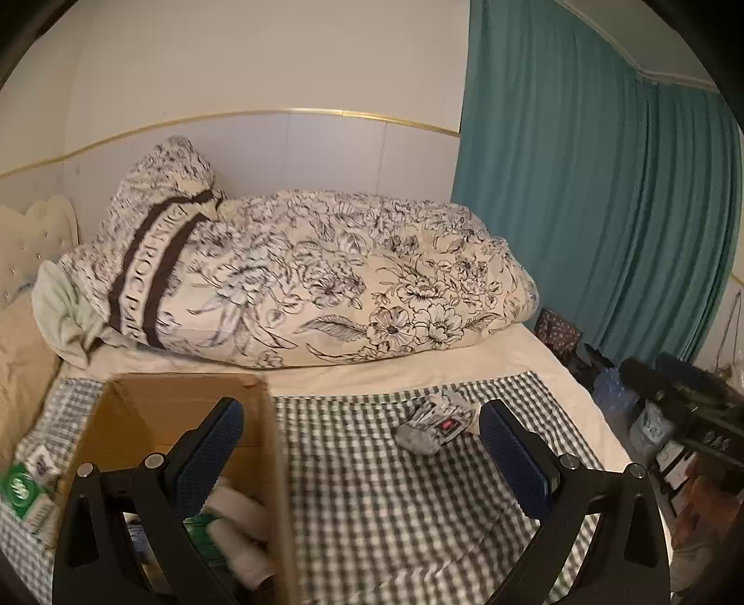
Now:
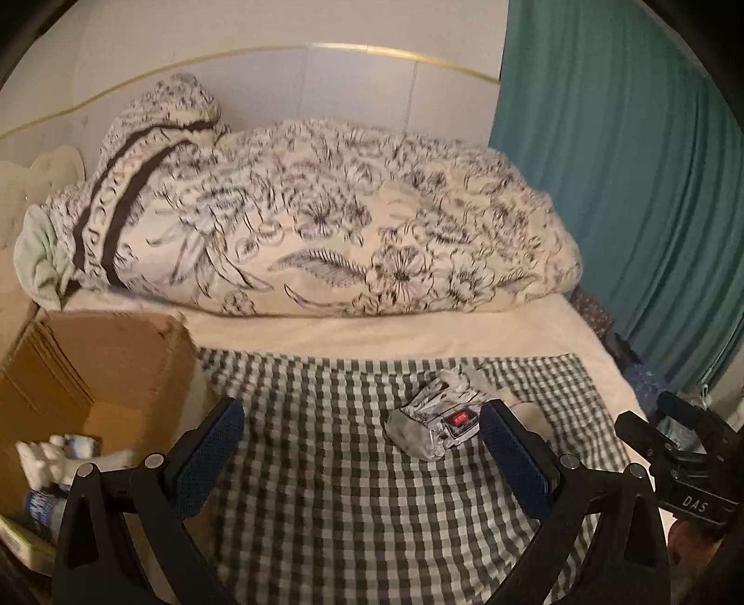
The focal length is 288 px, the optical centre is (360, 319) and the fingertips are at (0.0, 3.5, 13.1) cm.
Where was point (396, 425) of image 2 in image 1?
[403, 435]
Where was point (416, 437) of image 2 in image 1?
[419, 440]
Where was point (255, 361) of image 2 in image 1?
[291, 402]
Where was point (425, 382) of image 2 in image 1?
[418, 405]
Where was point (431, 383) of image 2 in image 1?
[423, 404]
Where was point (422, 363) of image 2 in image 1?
[414, 392]
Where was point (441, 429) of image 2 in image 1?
[435, 432]
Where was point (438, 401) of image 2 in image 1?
[430, 415]
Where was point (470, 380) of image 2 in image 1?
[450, 400]
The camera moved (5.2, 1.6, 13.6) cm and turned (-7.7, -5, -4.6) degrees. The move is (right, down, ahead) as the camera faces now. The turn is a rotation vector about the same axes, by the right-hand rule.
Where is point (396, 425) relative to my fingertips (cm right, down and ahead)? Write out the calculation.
In image 1: (403, 435)
Lens distortion: too large to triangulate
Depth by eye ≈ 28.3 cm
Right of the camera ≈ 3.7 cm
Down from the camera ≈ 11.0 cm
Offset = (right, down, depth) − fingertips = (3.7, 11.0, 28.3) − (0.0, 3.5, 13.1) = (3.7, 7.5, 15.2) cm
Would closing now pinch that exact spot? no
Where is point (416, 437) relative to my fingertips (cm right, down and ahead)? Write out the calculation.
In image 1: (419, 440)
Lens distortion: too large to triangulate
Depth by eye ≈ 25.5 cm
Right of the camera ≈ 5.3 cm
Down from the camera ≈ 11.3 cm
Offset = (right, down, depth) − fingertips = (5.3, 11.3, 25.5) − (0.0, 3.5, 13.1) = (5.3, 7.8, 12.4) cm
Would closing now pinch that exact spot? no
